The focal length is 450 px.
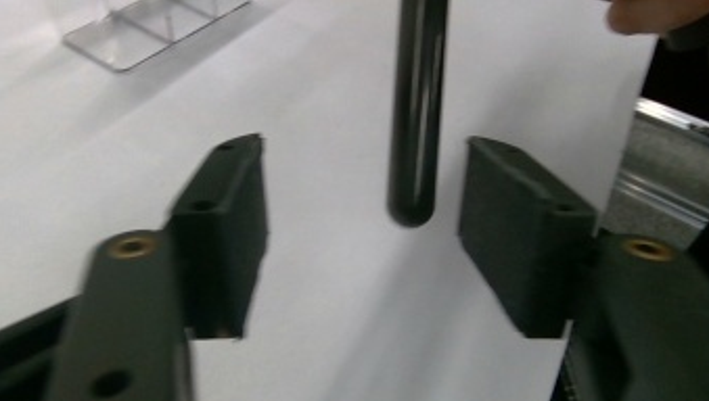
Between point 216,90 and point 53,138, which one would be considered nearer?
point 53,138

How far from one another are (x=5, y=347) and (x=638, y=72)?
40.8 centimetres

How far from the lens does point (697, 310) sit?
6.5cm

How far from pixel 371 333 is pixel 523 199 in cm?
11.8

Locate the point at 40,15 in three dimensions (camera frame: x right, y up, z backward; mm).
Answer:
(-212, 125, -299)

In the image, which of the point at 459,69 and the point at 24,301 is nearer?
the point at 24,301

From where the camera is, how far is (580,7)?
0.412 metres

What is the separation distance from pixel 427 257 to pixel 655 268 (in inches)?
5.77

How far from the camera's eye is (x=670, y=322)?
2.46 inches

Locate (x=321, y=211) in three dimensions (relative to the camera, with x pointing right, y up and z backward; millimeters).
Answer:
(-17, -6, -228)

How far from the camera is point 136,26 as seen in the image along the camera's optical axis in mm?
262

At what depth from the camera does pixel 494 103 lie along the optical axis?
305mm

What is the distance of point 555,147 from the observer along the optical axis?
0.285 m

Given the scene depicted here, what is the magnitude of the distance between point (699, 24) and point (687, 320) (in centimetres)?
18.4

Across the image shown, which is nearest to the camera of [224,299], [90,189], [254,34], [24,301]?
[224,299]

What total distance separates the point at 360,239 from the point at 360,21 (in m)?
0.202

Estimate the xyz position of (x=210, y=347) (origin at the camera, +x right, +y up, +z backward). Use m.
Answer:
(-0.058, -0.059, -0.177)

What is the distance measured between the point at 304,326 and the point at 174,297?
126 mm

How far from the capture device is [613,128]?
304mm

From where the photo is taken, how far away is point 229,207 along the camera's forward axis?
84 millimetres

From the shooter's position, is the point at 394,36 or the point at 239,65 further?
the point at 394,36

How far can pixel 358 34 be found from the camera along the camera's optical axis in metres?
0.338

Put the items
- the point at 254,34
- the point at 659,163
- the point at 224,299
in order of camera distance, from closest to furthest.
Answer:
the point at 224,299, the point at 254,34, the point at 659,163
